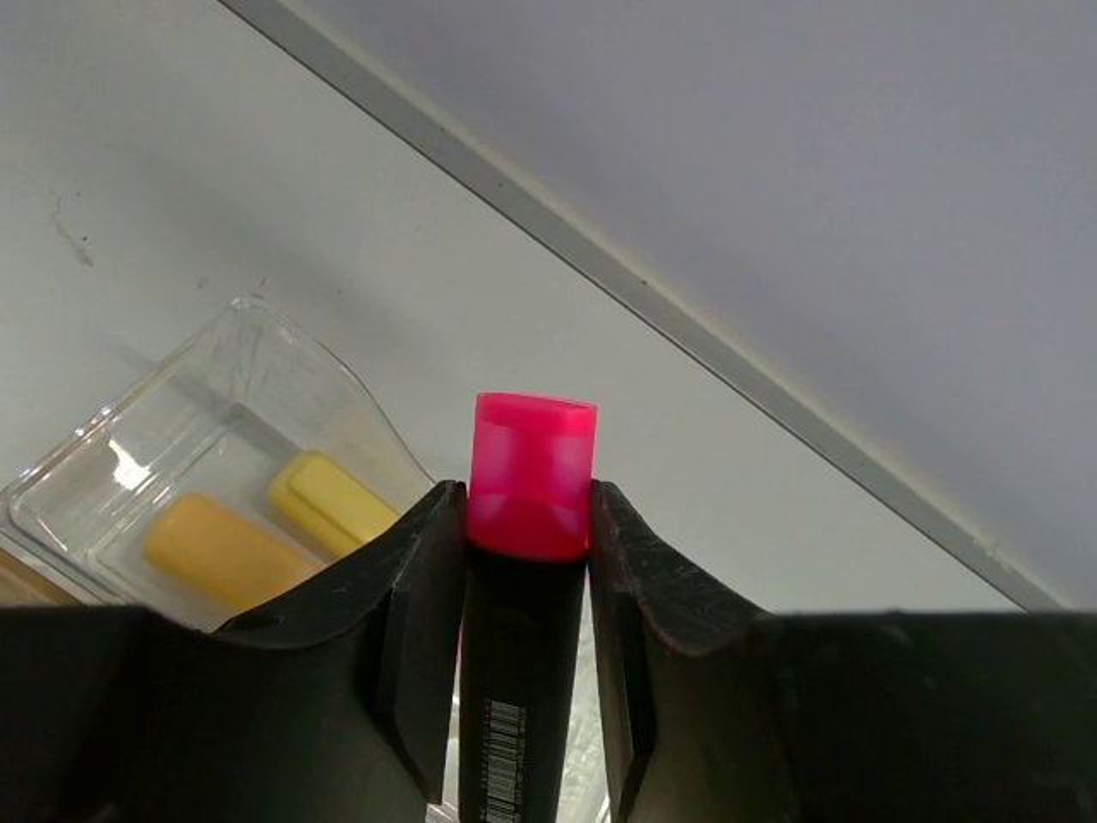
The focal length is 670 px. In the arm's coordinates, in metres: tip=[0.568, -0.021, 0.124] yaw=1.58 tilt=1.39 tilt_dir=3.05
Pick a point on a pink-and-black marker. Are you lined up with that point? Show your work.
Pink-and-black marker: pixel (527, 522)
Spot straight below the gripper: (527, 494)
Offset right in the picture ≈ -0.009 m
Offset up in the picture ≈ -0.014 m
Picture right, in the arm's axes = (cos(yaw), sin(yaw)) = (cos(1.58), sin(1.58)) = (-0.009, 1.000)
Picture up, in the arm's axes = (-sin(yaw), cos(yaw)) = (-1.000, -0.009)
Move = offset right × picture right + offset up × picture up = -0.009 × (-0.009, 1.000) + (-0.014) × (-1.000, -0.009) = (0.014, -0.009) m
Goal = tip + move = (0.568, -0.021) + (0.014, -0.009) = (0.582, -0.030) m
Length of the move = √(0.014² + (-0.009)²) = 0.017 m
Lined up (within 0.02 m)? 0.017 < 0.02, so yes
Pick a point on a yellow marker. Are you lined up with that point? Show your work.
Yellow marker: pixel (314, 492)
Spot straight below the gripper: (527, 494)
Offset right in the picture ≈ -0.033 m
Offset up in the picture ≈ 0.025 m
Picture right, in the arm's axes = (cos(yaw), sin(yaw)) = (cos(1.58), sin(1.58)) = (-0.009, 1.000)
Picture up, in the arm's axes = (-sin(yaw), cos(yaw)) = (-1.000, -0.009)
Move = offset right × picture right + offset up × picture up = -0.033 × (-0.009, 1.000) + 0.025 × (-1.000, -0.009) = (-0.025, -0.033) m
Goal = tip + move = (0.568, -0.021) + (-0.025, -0.033) = (0.543, -0.054) m
Length of the move = √((-0.025)² + (-0.033)²) = 0.041 m
Lined up (within 0.02 m)? 0.041 ≥ 0.02, so no
